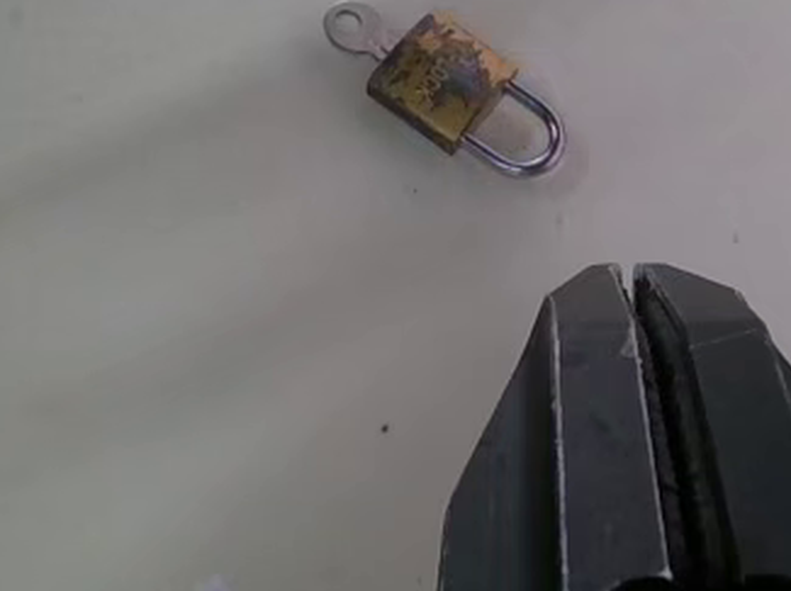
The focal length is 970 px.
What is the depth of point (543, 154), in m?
0.204
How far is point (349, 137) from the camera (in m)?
0.199
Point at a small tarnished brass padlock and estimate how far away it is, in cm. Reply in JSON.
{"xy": [439, 79], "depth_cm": 19.4}
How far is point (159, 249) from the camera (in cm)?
18.0
